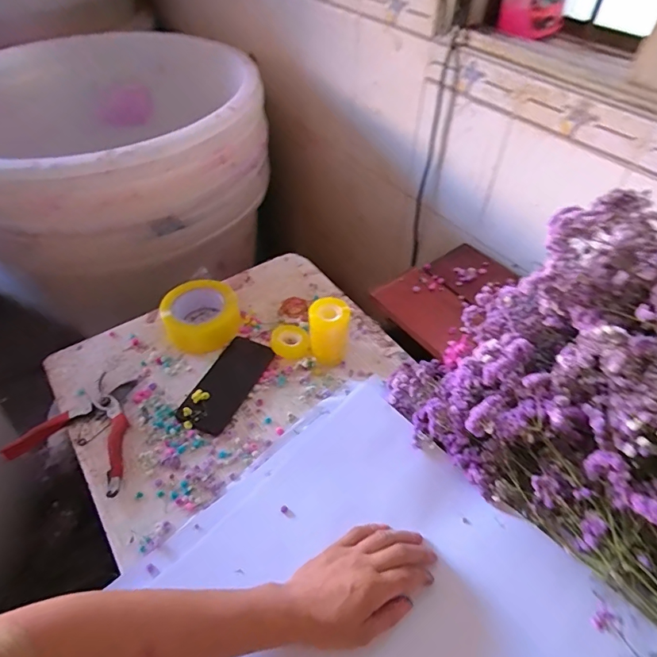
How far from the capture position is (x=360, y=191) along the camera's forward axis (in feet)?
4.39

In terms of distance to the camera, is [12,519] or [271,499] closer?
[271,499]

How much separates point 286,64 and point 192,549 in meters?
1.28

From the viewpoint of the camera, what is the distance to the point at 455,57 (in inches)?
30.63

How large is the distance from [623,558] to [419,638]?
221mm

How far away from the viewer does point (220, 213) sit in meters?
0.98

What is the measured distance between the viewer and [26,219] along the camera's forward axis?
0.84m

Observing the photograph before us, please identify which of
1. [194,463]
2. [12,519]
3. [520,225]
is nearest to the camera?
[194,463]

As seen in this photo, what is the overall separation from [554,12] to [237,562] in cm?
102.6

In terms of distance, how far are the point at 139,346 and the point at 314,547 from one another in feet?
1.39

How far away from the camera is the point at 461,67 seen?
776mm

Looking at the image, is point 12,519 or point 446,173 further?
point 12,519

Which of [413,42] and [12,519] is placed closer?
[413,42]

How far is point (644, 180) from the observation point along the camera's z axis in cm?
62.9

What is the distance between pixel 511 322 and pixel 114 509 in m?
0.56

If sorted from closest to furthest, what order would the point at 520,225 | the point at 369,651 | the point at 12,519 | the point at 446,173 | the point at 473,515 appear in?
the point at 369,651 → the point at 473,515 → the point at 520,225 → the point at 446,173 → the point at 12,519

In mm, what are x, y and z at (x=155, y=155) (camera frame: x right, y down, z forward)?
(-306, -305, 789)

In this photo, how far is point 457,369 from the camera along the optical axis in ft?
1.87

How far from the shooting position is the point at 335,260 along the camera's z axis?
151.2 cm

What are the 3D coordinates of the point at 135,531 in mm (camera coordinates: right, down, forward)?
(-230, 242, 532)

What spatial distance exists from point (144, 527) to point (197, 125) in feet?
2.34

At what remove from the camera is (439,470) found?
0.55 m

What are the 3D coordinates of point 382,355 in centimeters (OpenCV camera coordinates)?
(8.7, 4.2, 71.1)
